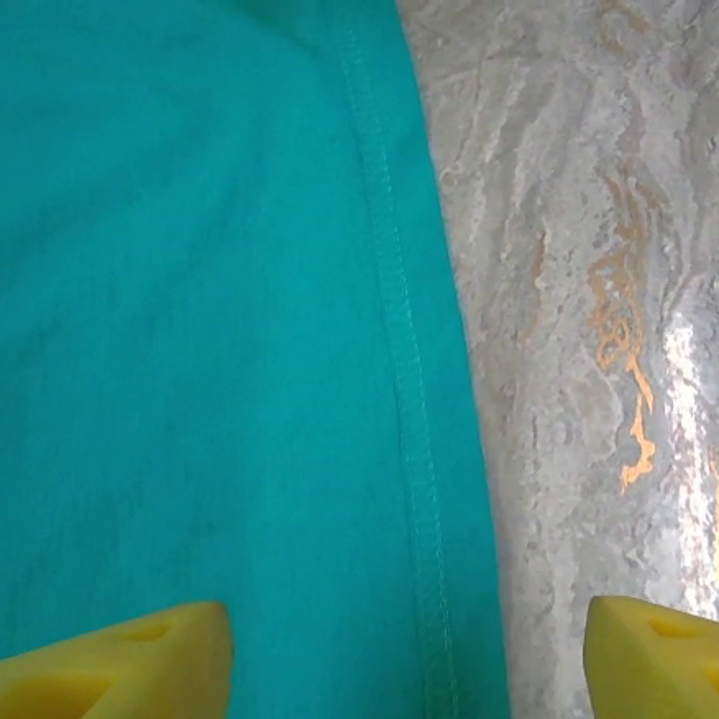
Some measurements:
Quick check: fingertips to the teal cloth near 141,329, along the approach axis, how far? about 0.076 m
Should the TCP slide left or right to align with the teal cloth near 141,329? left
